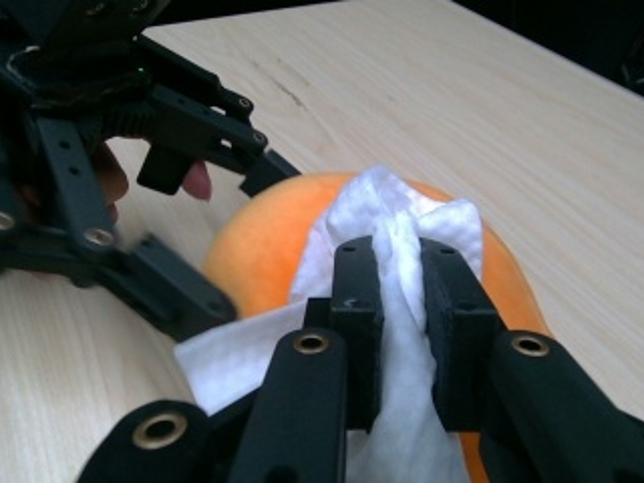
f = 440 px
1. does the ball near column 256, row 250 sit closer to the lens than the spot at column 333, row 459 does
no
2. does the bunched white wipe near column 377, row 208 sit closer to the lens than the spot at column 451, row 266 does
no
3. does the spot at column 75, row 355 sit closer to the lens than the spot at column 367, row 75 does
yes
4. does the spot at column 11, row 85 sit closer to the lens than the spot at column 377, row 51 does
yes
